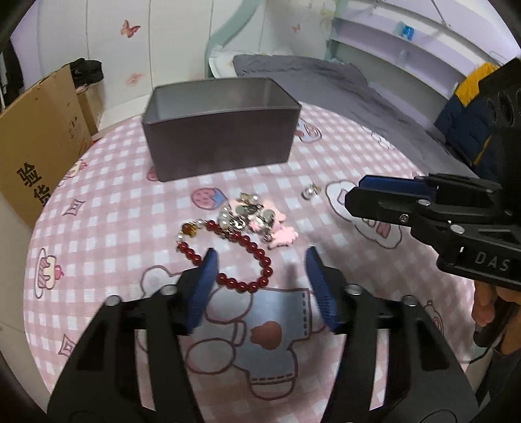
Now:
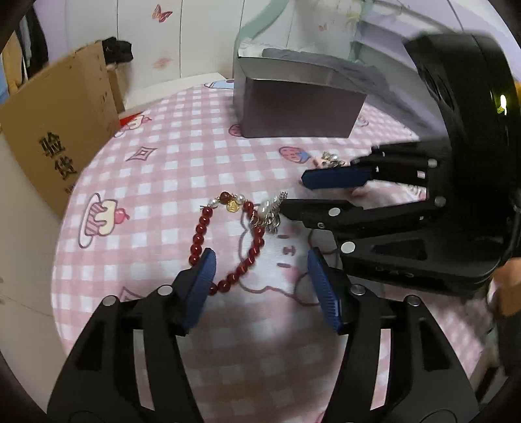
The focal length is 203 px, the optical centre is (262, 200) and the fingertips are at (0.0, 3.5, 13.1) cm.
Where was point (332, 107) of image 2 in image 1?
[258, 131]
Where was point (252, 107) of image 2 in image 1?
[161, 150]
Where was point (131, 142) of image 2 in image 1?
[68, 193]
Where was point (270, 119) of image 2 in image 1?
[187, 156]
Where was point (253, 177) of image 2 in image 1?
[157, 233]
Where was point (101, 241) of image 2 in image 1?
[48, 293]
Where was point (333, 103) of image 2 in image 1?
[258, 126]
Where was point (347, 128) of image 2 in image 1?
[284, 151]
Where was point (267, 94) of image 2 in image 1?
[174, 133]
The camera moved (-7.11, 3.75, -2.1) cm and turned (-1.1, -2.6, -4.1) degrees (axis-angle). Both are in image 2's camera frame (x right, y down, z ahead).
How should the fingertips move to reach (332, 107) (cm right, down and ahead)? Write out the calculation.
In image 1: (258, 131)
Lens distortion: too large to triangulate
Depth ~ 19.3 cm
Right of the camera ~ 7.6 cm
Down from the camera ~ -10.0 cm
Offset = (right, down, depth) - fingertips = (7.6, -10.0, 19.3) - (0.0, 3.5, 13.1) = (7.6, -13.5, 6.2) cm
Between the fingers? no
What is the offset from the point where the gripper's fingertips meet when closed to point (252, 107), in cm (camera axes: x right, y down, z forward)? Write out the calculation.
In image 1: (161, 150)
Lens distortion: too large to triangulate
Depth ~ 17.7 cm
Right of the camera ~ -0.9 cm
Down from the camera ~ -8.8 cm
Offset = (right, down, depth) - fingertips = (-0.9, -8.8, 17.7) - (0.0, 3.5, 13.1) = (-0.9, -12.3, 4.6) cm
Between the fingers? no
